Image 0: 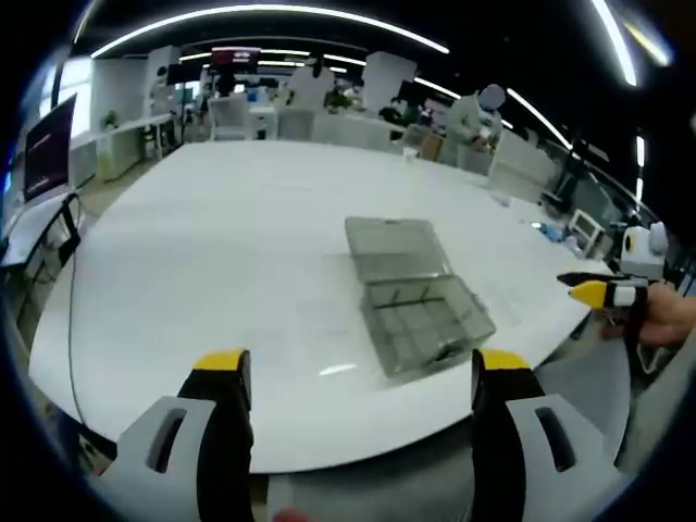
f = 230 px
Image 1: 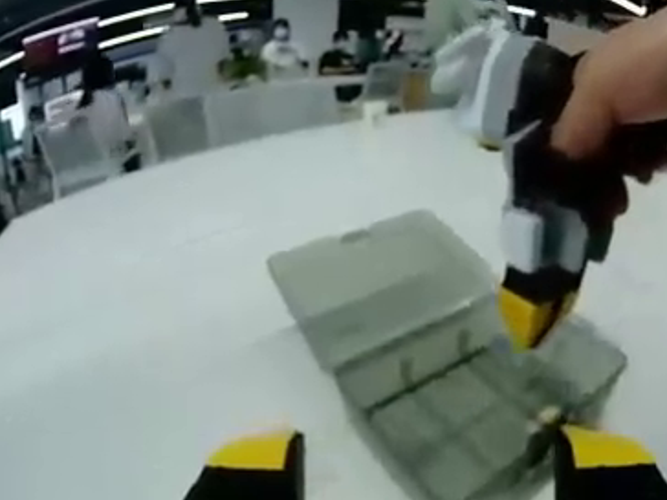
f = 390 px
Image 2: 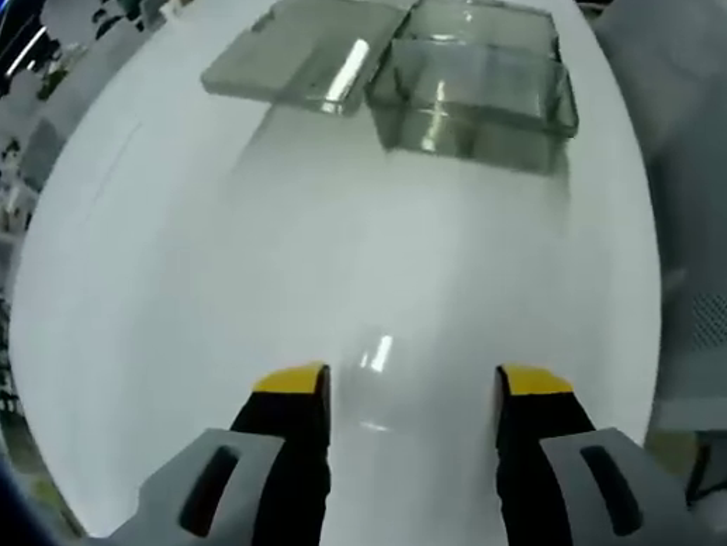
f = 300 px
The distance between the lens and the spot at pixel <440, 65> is 0.15 m.
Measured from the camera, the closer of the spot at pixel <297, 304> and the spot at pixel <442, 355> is the spot at pixel <442, 355>.
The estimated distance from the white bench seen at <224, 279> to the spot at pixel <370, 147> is 0.13 m.
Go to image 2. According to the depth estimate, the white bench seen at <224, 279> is 0.18 m from the camera.
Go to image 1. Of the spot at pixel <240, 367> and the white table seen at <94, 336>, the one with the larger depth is the white table seen at <94, 336>.
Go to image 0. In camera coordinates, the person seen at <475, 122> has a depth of 1.36 m.
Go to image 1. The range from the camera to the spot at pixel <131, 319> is 0.39 m.
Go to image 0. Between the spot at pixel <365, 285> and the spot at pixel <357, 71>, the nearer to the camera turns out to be the spot at pixel <365, 285>.
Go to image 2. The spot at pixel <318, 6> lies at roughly 0.18 m from the camera.
